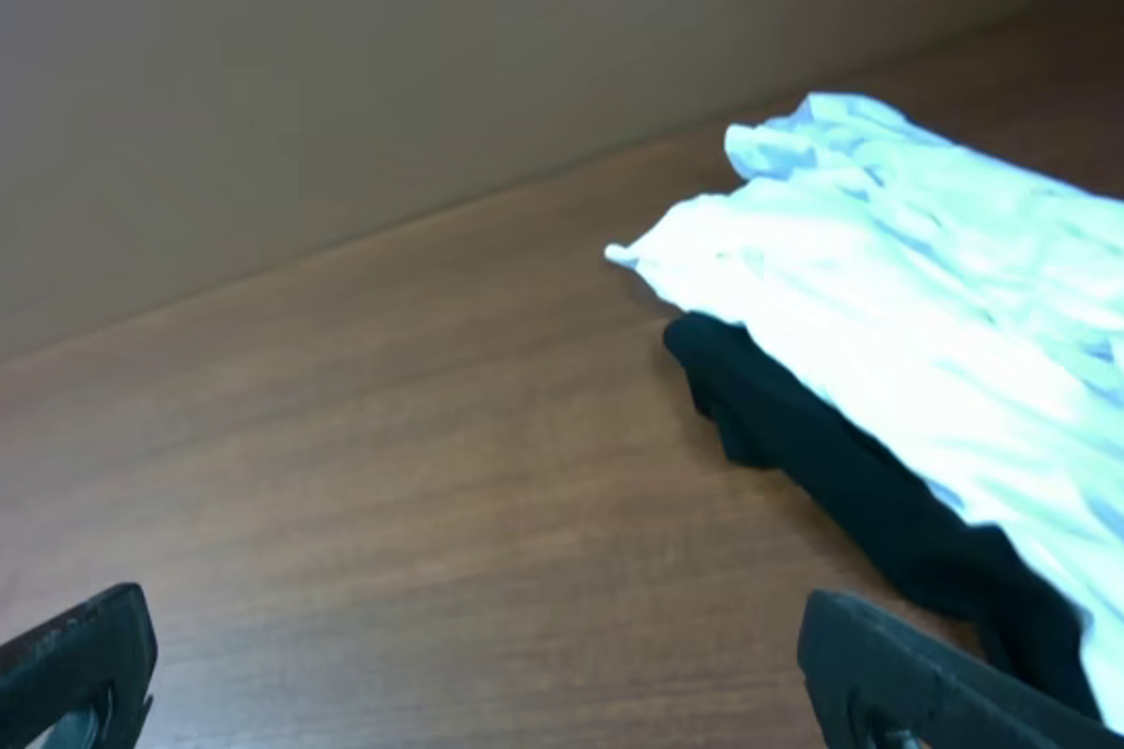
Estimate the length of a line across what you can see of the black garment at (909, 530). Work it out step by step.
Real span ≈ 21.0 cm
Edge pixels: (664, 338), (1082, 666)
Apparent span = √((1082 − 664)² + (666 − 338)²) = 531 px
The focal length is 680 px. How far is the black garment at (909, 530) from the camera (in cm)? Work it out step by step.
Distance = focal length × real span ÷ apparent span = 680 × 21.0 ÷ 531 = 26.9 cm
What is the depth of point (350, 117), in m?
0.547
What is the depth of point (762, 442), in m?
0.304
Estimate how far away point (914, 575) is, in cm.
24.1
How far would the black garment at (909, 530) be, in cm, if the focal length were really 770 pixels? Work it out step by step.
Distance = focal length × real span ÷ apparent span = 770 × 21.0 ÷ 531 = 30.5 cm
